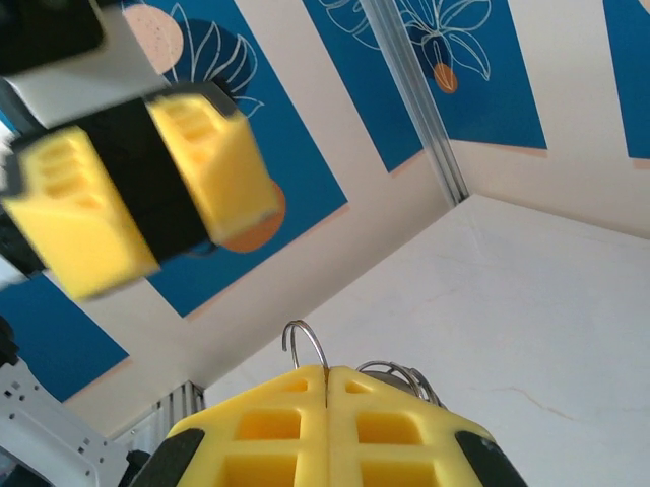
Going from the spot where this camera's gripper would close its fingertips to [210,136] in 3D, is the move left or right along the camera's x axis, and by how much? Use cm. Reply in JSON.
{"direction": "left", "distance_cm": 3.5}

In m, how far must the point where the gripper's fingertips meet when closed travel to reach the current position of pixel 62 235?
0.080

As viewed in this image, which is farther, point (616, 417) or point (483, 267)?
point (483, 267)

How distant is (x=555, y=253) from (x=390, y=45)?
0.481 m

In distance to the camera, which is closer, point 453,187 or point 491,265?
point 491,265

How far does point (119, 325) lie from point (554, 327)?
28.66 inches

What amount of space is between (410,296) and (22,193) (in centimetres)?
65.0

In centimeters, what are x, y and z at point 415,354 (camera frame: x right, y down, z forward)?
(13.9, 16.6, 59.5)

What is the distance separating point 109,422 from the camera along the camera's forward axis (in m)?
0.805

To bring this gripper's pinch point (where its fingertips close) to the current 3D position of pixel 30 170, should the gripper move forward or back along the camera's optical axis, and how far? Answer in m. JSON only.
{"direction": "forward", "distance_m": 0.025}

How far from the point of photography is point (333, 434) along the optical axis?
63mm

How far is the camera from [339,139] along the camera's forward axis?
0.799 metres

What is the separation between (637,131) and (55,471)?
0.777m

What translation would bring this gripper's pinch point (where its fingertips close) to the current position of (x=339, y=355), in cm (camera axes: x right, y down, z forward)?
(2.7, 15.6, 58.1)

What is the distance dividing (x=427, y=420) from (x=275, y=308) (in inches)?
31.82

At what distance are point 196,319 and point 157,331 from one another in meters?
0.076

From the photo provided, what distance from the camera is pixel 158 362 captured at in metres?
0.802

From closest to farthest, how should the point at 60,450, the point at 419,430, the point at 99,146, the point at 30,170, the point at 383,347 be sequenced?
the point at 419,430
the point at 30,170
the point at 99,146
the point at 60,450
the point at 383,347

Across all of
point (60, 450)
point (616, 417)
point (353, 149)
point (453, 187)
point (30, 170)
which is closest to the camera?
point (30, 170)

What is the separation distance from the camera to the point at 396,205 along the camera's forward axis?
889 millimetres

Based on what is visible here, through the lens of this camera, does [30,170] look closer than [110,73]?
Yes

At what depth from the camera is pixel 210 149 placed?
0.112 meters

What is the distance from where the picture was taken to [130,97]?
0.159 m

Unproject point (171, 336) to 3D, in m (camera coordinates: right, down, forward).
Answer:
(-0.303, 0.185, 0.794)

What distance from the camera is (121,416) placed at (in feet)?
2.658

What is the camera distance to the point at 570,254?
0.599 meters

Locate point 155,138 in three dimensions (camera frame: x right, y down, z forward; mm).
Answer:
(-70, -44, 167)
